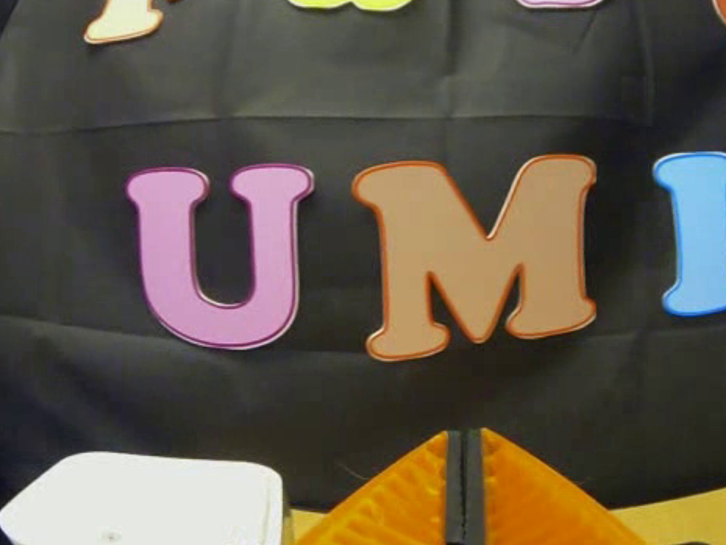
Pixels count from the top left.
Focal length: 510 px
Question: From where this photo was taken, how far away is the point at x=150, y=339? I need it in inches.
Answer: about 28.7 in

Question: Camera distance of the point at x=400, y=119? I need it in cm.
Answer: about 66.6 cm

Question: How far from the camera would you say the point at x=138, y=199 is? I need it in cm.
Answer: about 71.8 cm

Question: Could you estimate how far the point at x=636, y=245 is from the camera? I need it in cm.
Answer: about 64.1 cm

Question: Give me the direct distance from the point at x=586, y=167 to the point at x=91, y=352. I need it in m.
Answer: about 0.851 m

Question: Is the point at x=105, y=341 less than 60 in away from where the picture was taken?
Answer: yes

